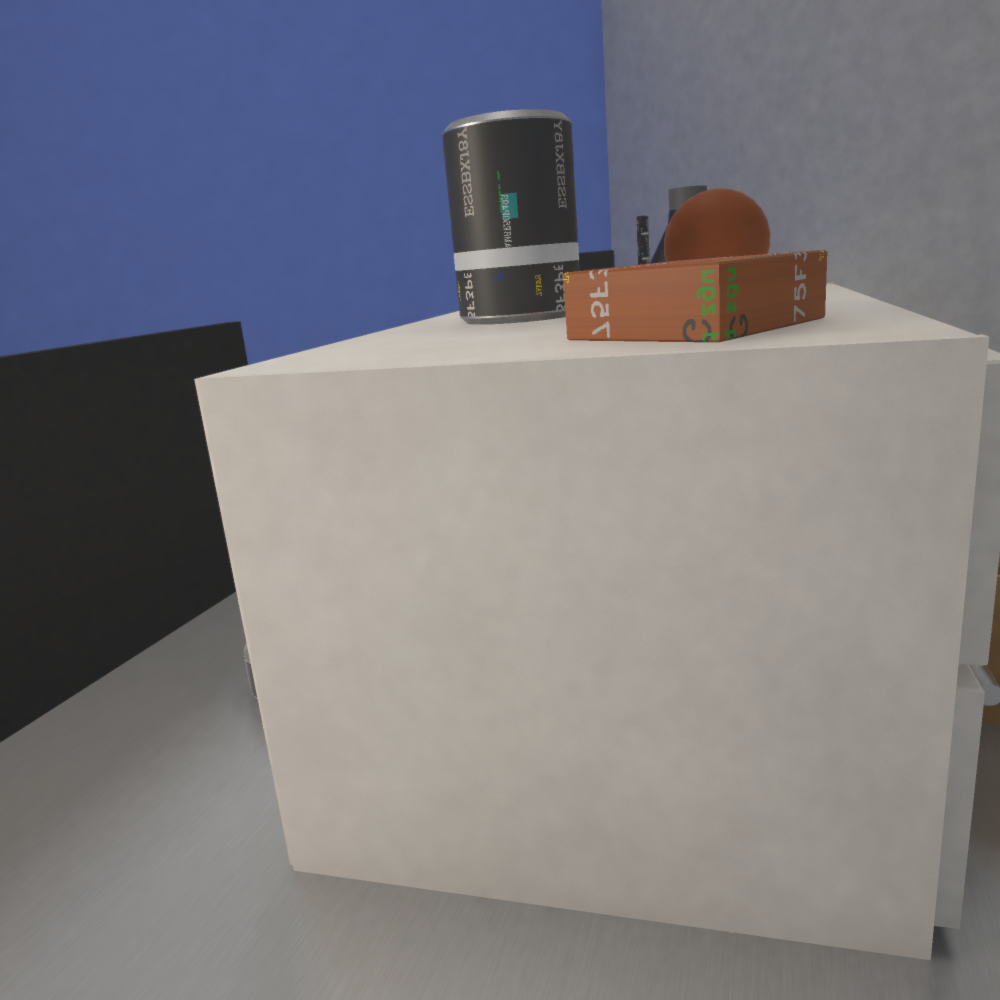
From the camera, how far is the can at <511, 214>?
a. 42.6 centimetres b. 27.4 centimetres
a.
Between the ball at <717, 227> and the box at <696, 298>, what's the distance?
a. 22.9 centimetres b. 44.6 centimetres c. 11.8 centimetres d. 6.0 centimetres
a.
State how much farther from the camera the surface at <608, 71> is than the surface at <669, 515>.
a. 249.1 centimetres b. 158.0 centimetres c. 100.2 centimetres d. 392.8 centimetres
d.
